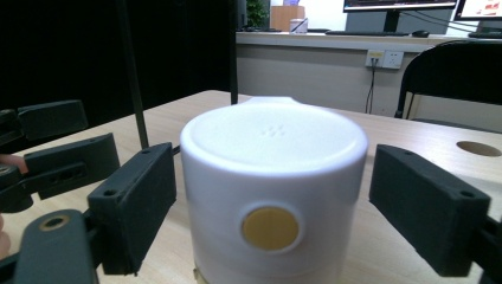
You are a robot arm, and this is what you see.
Q: Could you work out how the yellow round button at (270,228) must move to reach the white-lidded jar at (274,150), in terms of the camera's left/right, up/down and forward/back? Use centimetres. Count right and down and forward as positive. Answer in JSON.
A: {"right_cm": 0.1, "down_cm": -2.1, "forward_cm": 0.3}
Q: Is the yellow round button narrow enough to go between the gripper's fingers at their full opening of 3 centimeters? Answer in JSON.
A: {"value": true}
